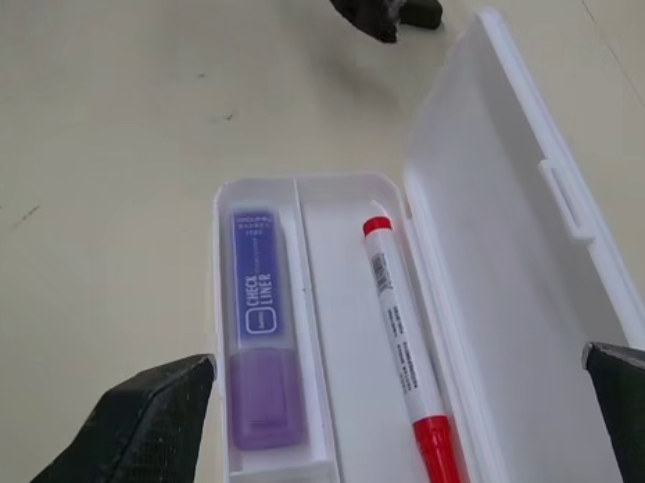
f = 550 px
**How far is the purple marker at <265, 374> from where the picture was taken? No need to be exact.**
20 cm.

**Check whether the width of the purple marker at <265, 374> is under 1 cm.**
Nope.

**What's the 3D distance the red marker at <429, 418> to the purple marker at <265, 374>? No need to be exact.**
7 cm.

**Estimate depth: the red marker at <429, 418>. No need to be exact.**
21 cm.

